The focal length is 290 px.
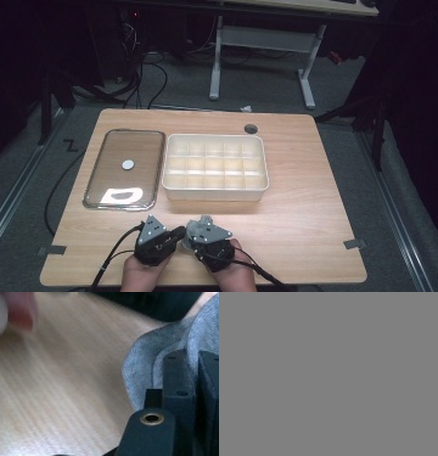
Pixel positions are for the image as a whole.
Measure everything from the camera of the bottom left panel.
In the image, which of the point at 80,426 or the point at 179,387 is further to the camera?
the point at 80,426

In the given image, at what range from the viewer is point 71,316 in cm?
15.0

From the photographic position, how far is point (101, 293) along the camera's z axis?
95mm

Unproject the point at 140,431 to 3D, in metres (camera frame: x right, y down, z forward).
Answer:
(0.007, 0.013, 0.064)

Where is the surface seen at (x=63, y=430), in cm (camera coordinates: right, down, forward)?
(-1.7, 2.2, 12.1)

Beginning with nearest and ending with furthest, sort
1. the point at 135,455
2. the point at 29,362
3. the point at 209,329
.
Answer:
the point at 135,455, the point at 209,329, the point at 29,362

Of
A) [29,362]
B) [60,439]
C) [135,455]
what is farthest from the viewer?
[29,362]

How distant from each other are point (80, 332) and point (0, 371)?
1.55 inches

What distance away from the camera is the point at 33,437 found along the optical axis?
0.400 ft

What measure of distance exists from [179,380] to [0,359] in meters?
0.095

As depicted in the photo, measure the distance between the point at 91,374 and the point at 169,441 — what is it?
3.00 inches

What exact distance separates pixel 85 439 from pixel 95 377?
0.090 ft

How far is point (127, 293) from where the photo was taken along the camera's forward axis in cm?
9.4

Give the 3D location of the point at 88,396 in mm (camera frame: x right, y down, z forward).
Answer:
(-8, 9, 126)

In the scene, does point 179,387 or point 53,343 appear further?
point 53,343

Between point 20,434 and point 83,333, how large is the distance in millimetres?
53

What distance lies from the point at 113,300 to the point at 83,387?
0.046 m

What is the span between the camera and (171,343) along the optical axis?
10.1 cm

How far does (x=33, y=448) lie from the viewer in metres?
0.119

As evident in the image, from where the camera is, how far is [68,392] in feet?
0.422

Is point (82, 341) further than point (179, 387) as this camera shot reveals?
Yes

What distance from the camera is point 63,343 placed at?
14.2 centimetres

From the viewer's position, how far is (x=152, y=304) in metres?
0.096
